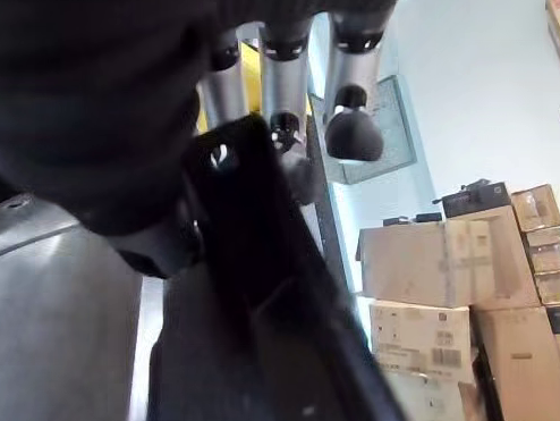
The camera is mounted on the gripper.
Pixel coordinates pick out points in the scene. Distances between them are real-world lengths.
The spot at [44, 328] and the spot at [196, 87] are seventeen centimetres apart.
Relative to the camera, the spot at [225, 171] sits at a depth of eleven centimetres.
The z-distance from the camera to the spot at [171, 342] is twelve centimetres.
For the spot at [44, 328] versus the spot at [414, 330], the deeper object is the spot at [414, 330].
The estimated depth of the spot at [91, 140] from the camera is six centimetres.
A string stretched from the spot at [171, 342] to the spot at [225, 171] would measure six centimetres.
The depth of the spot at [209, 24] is seven centimetres.
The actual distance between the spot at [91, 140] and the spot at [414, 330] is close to one hundred thirty-three centimetres.
